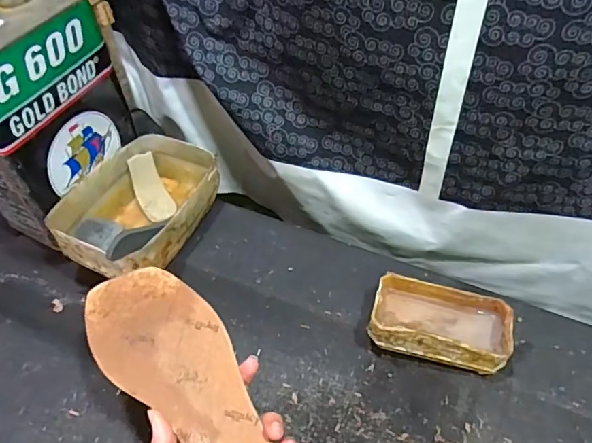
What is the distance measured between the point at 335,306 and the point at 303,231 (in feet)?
0.36

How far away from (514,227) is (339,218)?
25.4 cm

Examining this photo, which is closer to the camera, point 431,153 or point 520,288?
point 431,153

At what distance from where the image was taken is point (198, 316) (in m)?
0.38

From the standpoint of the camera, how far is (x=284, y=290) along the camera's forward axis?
0.52 metres

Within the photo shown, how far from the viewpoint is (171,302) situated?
38.4cm

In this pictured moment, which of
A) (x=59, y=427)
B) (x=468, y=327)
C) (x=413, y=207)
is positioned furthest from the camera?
(x=413, y=207)

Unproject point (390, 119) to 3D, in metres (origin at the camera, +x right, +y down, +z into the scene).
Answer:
(0.121, -0.132, 0.619)

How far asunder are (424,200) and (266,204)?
1.181 feet

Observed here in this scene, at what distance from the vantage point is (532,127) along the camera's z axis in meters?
0.55

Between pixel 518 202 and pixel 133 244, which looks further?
pixel 518 202

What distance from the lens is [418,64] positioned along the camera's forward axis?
21.61 inches

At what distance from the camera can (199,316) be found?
1.240 ft

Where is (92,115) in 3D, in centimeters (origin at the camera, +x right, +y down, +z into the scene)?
(-22.2, -11.6, 52.5)

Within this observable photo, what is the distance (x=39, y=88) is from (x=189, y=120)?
36.5 cm

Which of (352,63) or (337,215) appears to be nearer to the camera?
(352,63)

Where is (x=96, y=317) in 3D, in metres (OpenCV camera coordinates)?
(-0.156, 0.076, 0.378)

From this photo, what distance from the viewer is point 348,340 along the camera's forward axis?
0.49 m

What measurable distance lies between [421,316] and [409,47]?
29.6 cm

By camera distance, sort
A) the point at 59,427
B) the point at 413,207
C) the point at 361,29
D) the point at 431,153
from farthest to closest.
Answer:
the point at 413,207 > the point at 431,153 > the point at 361,29 > the point at 59,427

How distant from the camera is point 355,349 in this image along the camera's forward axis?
486 millimetres

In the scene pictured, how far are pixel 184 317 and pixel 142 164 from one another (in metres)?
0.29

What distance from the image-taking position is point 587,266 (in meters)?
0.68
